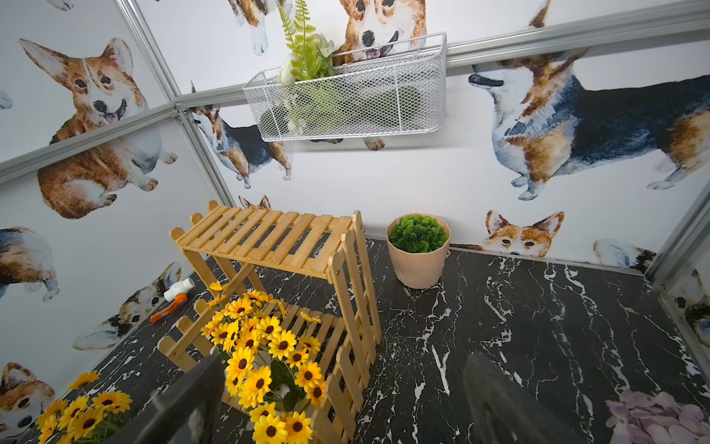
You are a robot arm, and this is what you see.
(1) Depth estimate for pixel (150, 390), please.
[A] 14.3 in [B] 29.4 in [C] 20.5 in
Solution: [C]
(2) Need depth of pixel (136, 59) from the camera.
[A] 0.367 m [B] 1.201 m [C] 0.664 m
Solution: [C]
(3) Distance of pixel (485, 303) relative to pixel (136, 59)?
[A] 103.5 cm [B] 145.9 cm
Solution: [A]
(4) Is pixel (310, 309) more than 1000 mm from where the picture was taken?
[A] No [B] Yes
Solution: [A]
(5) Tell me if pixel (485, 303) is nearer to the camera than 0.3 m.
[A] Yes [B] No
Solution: [B]
